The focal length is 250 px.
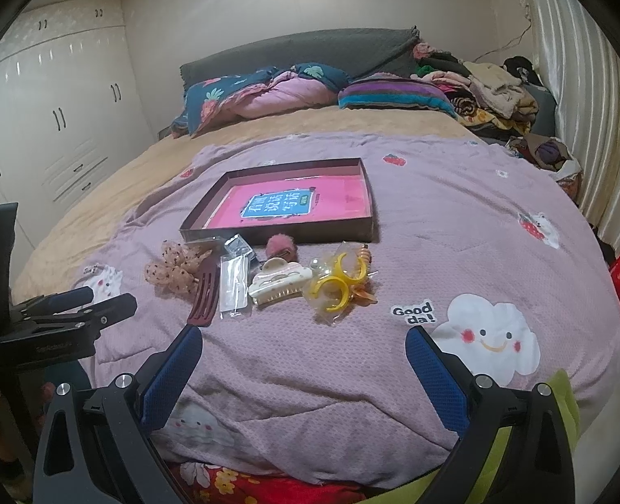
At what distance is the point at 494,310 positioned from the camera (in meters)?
0.223

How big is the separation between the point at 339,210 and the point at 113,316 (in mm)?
352

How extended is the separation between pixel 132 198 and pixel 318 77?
1.139m

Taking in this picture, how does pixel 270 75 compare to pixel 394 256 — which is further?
pixel 270 75

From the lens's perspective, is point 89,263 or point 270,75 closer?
point 89,263

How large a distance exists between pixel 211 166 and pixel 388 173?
1.617ft

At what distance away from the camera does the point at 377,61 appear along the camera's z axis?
155.3cm

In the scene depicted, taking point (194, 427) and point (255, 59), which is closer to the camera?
point (194, 427)

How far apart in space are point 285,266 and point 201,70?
2.439 meters

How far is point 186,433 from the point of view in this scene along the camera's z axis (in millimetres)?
223

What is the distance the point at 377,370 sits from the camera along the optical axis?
209mm

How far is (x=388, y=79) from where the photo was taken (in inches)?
41.82

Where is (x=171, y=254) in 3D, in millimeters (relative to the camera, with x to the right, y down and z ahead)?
(-211, 2, 342)

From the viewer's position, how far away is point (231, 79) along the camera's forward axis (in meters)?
1.218

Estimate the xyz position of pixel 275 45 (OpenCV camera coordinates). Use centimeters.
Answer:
(-27.9, -175.6, 157.3)

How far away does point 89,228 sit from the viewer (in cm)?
58.4

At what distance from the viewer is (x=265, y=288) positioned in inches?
10.92
